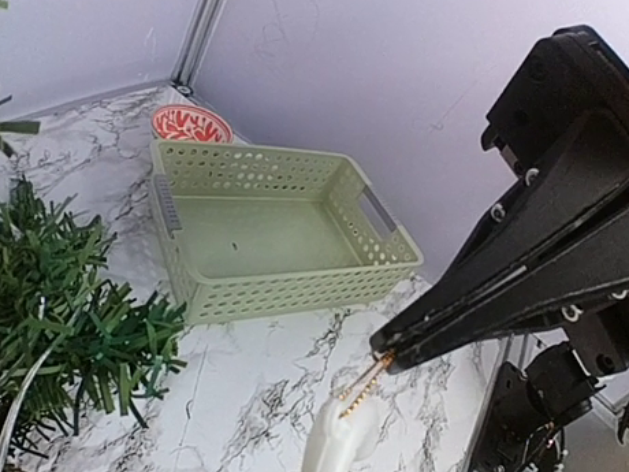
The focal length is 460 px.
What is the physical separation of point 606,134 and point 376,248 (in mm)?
506

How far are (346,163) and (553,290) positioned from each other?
0.573 metres

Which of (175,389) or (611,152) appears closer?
(611,152)

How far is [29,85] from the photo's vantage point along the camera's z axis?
0.544 metres

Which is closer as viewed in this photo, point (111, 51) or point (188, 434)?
point (188, 434)

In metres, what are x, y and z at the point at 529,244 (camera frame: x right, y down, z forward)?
(0.046, 0.002, 0.092)

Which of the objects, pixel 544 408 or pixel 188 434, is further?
pixel 544 408

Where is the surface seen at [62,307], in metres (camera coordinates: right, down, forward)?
(-0.063, 0.017, 0.103)

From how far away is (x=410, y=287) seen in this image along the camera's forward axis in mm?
640

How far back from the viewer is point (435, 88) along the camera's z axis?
24.88 inches

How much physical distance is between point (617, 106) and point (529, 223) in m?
0.044

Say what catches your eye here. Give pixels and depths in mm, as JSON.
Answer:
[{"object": "white candy-cane ornament", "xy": [334, 454], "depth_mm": 74}, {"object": "red patterned bowl", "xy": [192, 123], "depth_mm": 632}]

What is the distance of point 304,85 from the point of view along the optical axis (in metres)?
0.732

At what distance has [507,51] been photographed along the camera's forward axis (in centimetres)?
56.1

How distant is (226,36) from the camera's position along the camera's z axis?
30.19 inches

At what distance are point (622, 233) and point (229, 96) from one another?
801 millimetres

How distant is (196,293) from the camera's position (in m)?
0.402

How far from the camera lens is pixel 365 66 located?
0.670 meters
